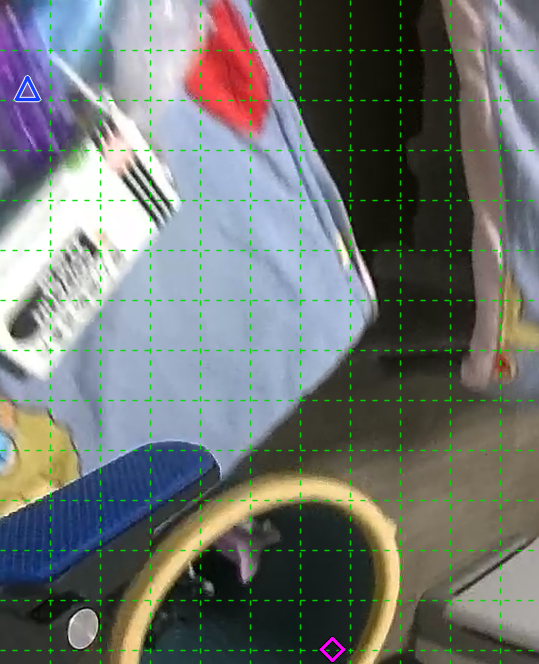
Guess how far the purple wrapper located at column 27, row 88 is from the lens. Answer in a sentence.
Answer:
Measured from the camera, the purple wrapper located at column 27, row 88 is 263 millimetres away.
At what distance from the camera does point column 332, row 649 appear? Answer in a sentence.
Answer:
The camera's distance to point column 332, row 649 comes out to 487 millimetres.
